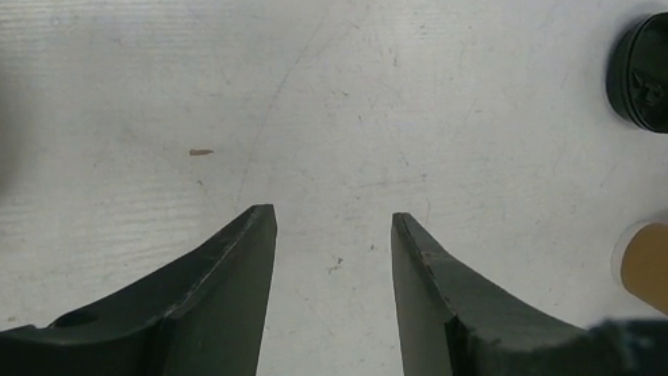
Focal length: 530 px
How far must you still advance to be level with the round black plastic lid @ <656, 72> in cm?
23.7 centimetres
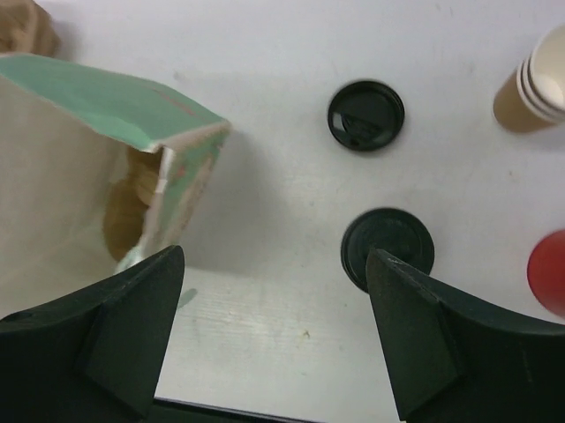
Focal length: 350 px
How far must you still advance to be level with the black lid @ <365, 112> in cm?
29.0 centimetres
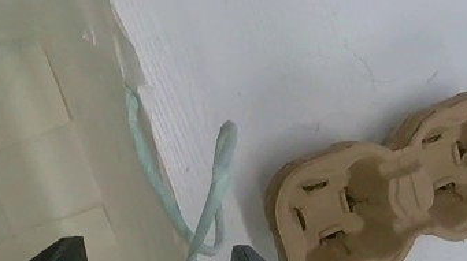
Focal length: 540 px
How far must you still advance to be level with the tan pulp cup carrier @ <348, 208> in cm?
18.3 centimetres
